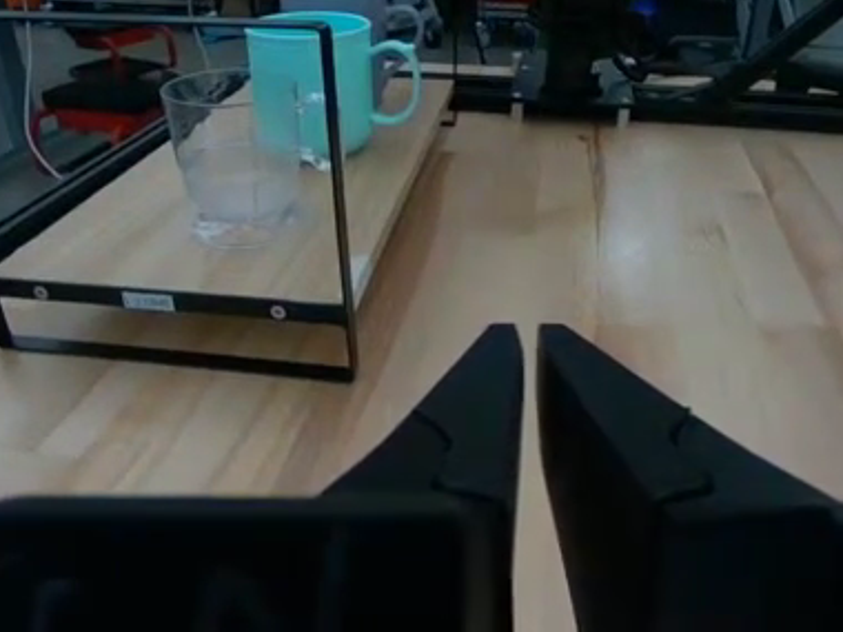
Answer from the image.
**Question:** I need to point straight at the cyan mug at pixel (285, 67). How much left/right, how much up/down?
**Answer:** left by 13.4 cm; up by 0.1 cm

**Question:** Ignoring left-right and up-down, how far ahead of the fingers along the tool axis is the cyan mug at pixel (285, 67)?
**Answer:** 38.6 cm

